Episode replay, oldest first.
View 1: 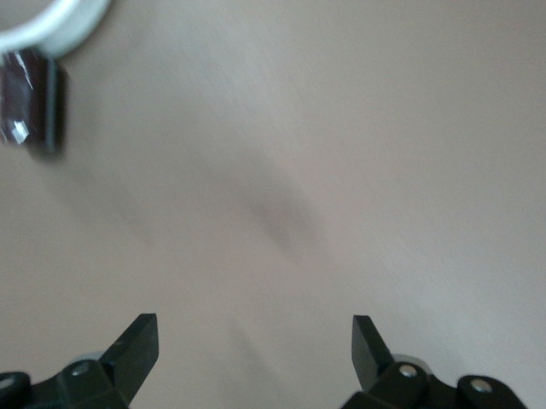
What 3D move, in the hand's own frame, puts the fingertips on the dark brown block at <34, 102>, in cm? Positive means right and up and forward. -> (-15.2, 12.8, 6.7)
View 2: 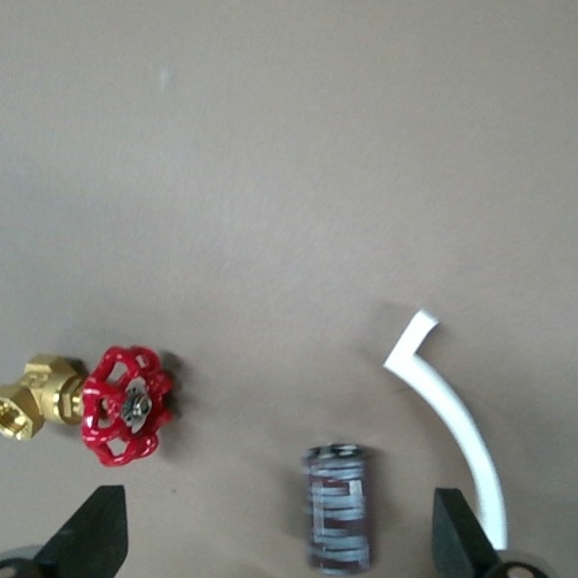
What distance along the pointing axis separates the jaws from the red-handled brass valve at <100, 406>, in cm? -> 4.4
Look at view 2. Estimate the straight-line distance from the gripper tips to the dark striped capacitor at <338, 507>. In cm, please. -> 5.0
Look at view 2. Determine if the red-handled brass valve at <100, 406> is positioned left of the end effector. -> yes
